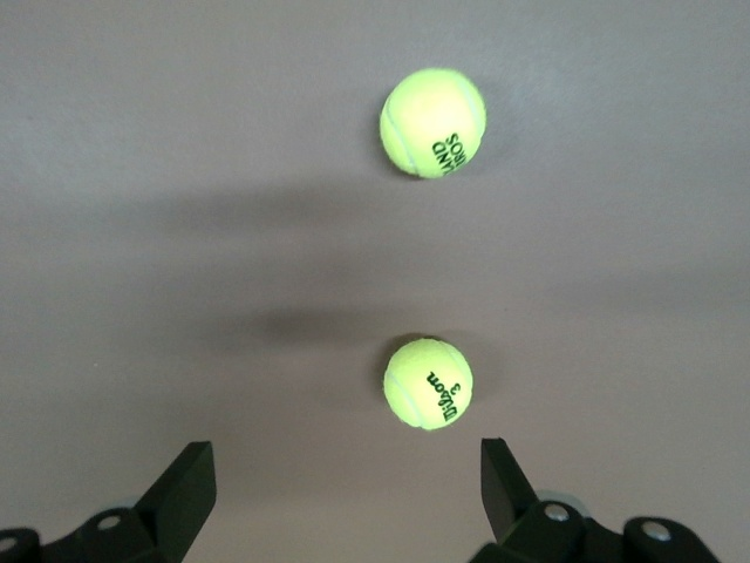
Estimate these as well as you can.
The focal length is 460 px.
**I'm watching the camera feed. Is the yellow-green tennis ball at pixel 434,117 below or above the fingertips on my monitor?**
above

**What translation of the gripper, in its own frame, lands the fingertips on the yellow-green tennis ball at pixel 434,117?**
right by 4.6 centimeters; up by 14.5 centimeters; forward by 12.4 centimeters

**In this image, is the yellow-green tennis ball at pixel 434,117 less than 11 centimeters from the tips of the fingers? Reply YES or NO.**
NO

